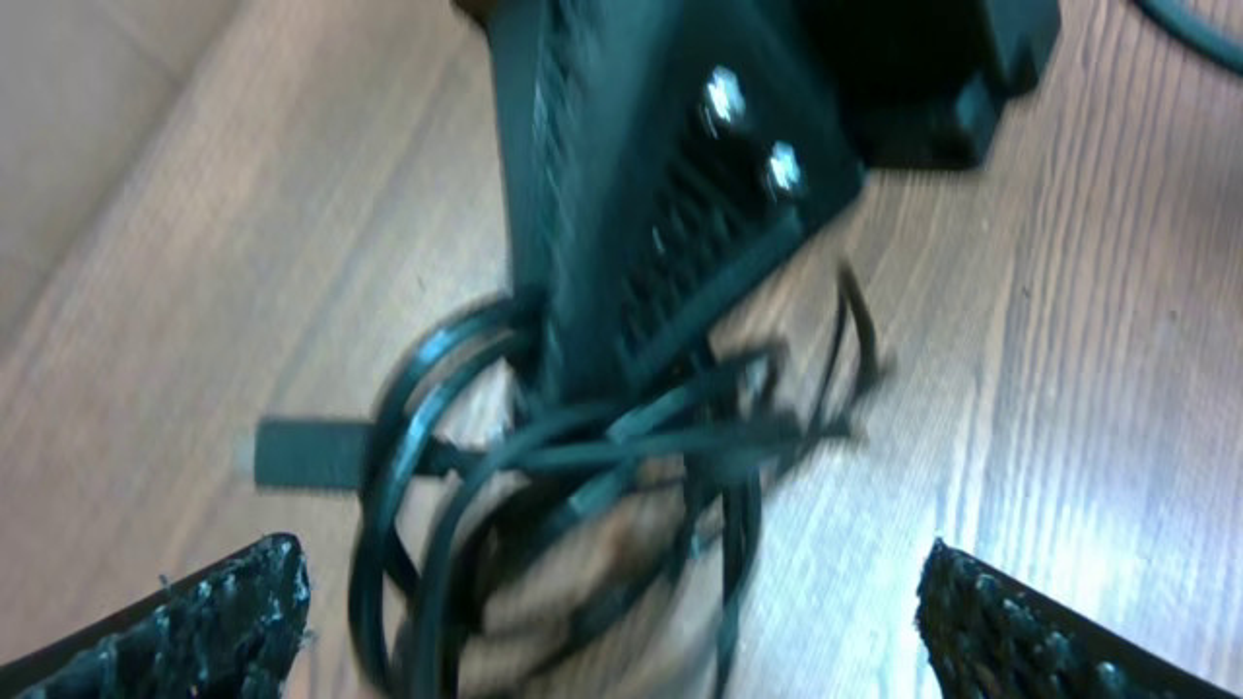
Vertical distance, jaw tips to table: 26.5 cm
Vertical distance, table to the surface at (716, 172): 26.9 cm
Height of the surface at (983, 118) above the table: 27.2 cm
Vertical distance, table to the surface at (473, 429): 0.0 cm
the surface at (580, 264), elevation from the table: 27.3 cm
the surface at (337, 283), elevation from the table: 0.0 cm
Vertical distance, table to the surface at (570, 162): 28.0 cm
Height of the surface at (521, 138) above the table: 27.1 cm
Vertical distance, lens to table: 36.5 cm
